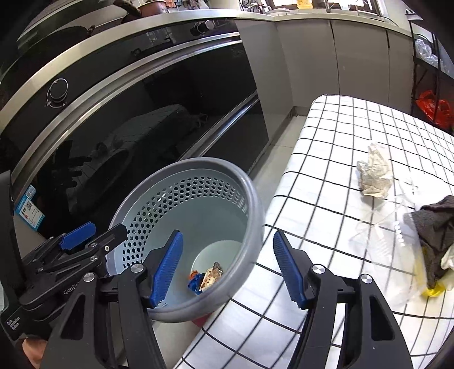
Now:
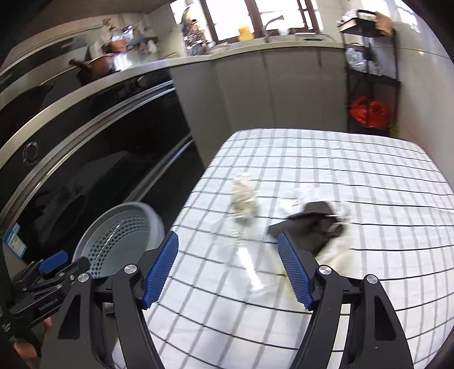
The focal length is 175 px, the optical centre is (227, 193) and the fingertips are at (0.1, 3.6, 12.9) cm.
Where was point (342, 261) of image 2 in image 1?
out of view
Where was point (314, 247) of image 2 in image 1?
[445, 247]
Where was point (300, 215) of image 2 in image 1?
[442, 208]
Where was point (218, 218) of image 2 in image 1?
[341, 194]
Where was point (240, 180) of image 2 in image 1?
[377, 150]
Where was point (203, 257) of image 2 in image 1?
[331, 246]
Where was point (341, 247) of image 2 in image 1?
out of view
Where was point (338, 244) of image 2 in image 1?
out of view
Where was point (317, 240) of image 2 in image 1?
[450, 239]
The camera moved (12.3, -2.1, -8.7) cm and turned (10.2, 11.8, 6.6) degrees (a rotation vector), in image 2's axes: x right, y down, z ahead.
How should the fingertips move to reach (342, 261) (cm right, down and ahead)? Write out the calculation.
Match in image 1: out of view, so can't triangulate
Depth ≈ 14.0 cm
Right of the camera ≈ 11.6 cm
Down from the camera ≈ 6.9 cm
Offset = (right, down, depth) − fingertips = (11.6, 6.9, 14.0) − (0.1, 3.6, 12.9) = (11.5, 3.3, 1.1) cm
If I closed now, would that point be between the fingertips? no
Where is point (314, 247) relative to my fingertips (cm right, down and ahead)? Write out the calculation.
Match in image 1: (445, 247)
Lens distortion: too large to triangulate
Depth ≈ 18.1 cm
Right of the camera ≈ 10.2 cm
Down from the camera ≈ 6.4 cm
Offset = (right, down, depth) − fingertips = (10.2, 6.4, 18.1) − (0.1, 3.6, 12.9) = (10.1, 2.8, 5.2) cm
If I closed now, would that point be between the fingertips? no
